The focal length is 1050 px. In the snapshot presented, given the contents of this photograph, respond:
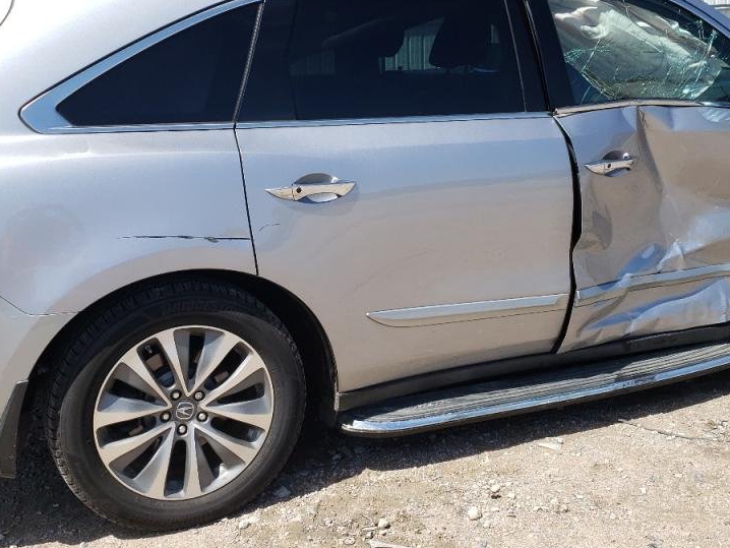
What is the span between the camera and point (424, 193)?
136 inches

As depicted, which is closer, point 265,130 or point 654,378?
point 265,130

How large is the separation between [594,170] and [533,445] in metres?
1.07

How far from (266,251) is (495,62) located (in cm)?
112

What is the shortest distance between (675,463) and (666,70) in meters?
1.51

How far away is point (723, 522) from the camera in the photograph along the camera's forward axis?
11.2ft

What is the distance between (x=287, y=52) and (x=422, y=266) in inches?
32.9

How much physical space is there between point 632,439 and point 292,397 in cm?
138

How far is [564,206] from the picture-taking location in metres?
3.70

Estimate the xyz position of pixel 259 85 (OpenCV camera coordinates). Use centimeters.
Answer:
(-34, -60, 336)

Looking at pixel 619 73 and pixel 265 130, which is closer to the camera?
pixel 265 130

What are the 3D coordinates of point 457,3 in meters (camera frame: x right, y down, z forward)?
(0.33, -0.97, 3.73)

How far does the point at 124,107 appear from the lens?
10.5 ft

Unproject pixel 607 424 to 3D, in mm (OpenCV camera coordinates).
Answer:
(955, 591, 4146)

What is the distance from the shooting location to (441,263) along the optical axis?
3553mm

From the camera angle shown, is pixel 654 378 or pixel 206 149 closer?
pixel 206 149

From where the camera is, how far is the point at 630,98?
396cm

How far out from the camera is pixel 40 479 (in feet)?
12.7

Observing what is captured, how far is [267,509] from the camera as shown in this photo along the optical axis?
3600 millimetres

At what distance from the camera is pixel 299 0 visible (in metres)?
3.46

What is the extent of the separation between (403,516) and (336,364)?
0.56 metres
